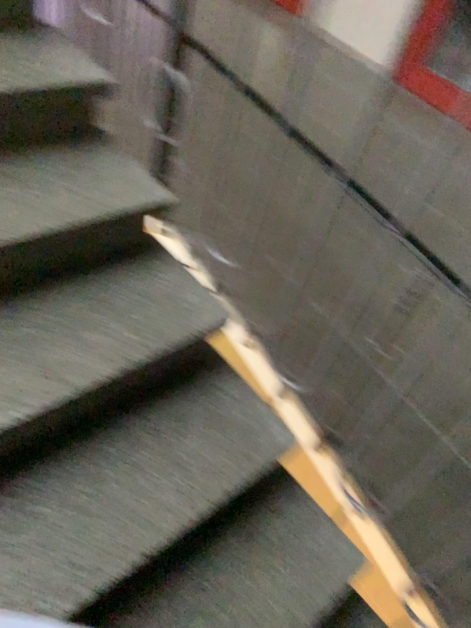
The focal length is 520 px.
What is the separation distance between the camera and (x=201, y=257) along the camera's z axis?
2.53 meters

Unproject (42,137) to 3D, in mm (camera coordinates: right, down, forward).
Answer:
(-486, -428, 1304)

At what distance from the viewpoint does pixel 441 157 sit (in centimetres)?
408

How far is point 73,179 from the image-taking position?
1262mm

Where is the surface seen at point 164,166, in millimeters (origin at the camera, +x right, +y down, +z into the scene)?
(-429, -857, 3158)

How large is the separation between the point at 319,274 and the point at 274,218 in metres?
0.50

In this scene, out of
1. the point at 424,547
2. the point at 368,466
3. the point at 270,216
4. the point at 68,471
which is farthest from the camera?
the point at 270,216

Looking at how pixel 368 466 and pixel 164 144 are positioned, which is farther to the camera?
pixel 164 144

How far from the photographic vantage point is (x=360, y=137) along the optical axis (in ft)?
13.1

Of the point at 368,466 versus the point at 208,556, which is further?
the point at 368,466

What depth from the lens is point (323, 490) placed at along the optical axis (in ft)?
4.34

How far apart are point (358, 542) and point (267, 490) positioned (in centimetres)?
89

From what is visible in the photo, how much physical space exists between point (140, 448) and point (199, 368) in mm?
246

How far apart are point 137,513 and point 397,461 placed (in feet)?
4.18

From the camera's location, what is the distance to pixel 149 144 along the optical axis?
10.3 feet

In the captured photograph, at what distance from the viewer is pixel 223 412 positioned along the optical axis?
1.26 meters

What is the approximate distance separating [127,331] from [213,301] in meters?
0.26

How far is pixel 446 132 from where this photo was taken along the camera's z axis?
4.51 meters

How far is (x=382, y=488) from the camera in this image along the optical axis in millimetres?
1918

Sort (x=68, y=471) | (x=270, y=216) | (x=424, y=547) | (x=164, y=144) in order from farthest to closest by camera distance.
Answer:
(x=164, y=144) > (x=270, y=216) > (x=424, y=547) > (x=68, y=471)

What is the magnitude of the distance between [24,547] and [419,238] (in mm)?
2832

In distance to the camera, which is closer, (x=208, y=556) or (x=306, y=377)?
(x=208, y=556)

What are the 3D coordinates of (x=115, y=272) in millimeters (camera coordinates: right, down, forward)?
(-294, -87, 1277)
